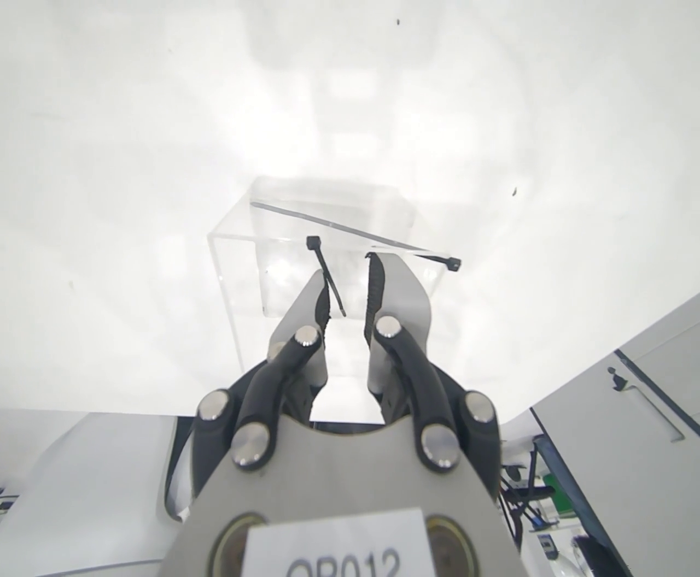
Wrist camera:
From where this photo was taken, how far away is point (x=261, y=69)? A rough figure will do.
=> 9 cm.
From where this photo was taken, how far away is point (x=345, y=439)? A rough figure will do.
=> 6 cm.
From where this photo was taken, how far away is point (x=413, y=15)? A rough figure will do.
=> 8 cm.
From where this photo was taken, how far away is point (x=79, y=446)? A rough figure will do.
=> 37 cm.
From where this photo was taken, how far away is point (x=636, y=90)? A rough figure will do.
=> 10 cm.
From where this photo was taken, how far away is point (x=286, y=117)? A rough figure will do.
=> 10 cm.
